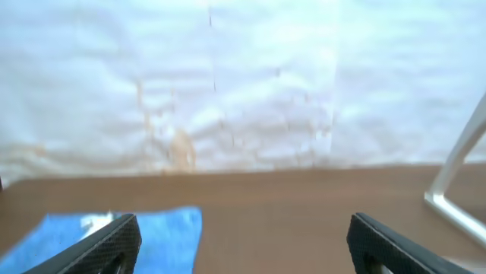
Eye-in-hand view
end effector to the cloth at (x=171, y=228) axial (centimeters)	24.0
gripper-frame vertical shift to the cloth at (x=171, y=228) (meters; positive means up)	-0.266
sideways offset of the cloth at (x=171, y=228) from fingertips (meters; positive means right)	-0.134
